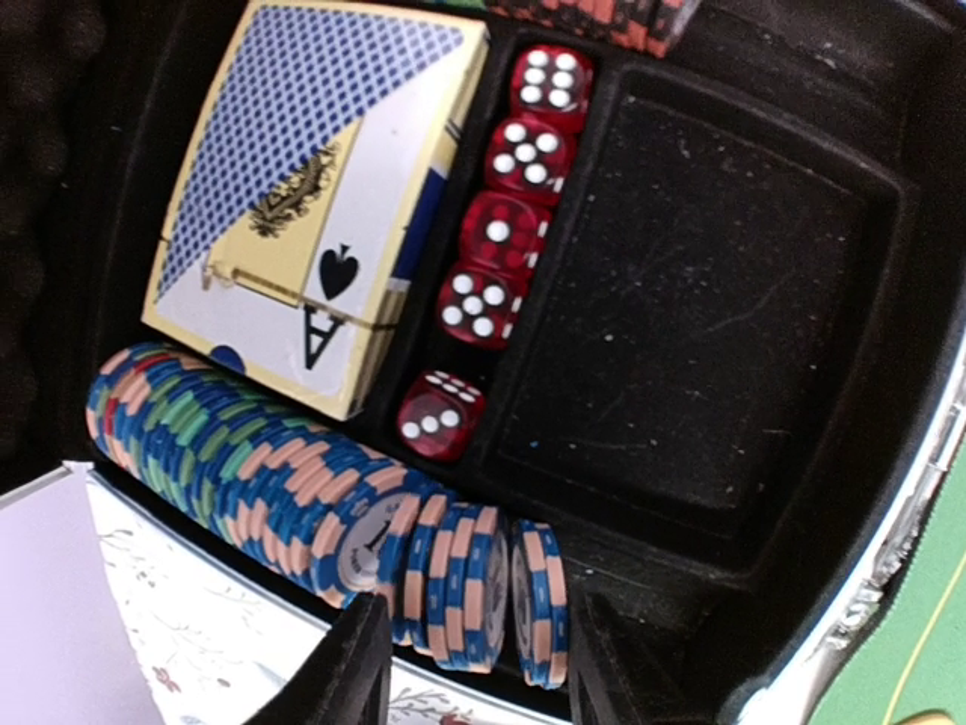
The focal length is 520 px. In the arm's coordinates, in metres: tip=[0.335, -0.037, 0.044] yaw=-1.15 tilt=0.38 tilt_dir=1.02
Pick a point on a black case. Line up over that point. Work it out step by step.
Black case: pixel (716, 384)
Going straight down, the gripper lands at: (480, 616)
Error right in the picture ~ 0.048 m
Error up in the picture ~ 0.042 m
Picture right, in the arm's axes = (cos(yaw), sin(yaw)) = (cos(-1.15), sin(-1.15)) = (0.408, -0.913)
Picture up, in the arm's axes = (-sin(yaw), cos(yaw)) = (0.913, 0.408)
Move = error right * picture right + error up * picture up = 0.048 * (0.408, -0.913) + 0.042 * (0.913, 0.408) = (0.058, -0.027) m
Goal = tip + move = (0.335, -0.037) + (0.058, -0.027) = (0.393, -0.064) m
Distance to move = sqrt(0.058**2 + (-0.027)**2) = 0.064 m
Lined up before the move (within 0.02 m)? 0.064 >= 0.02, so no
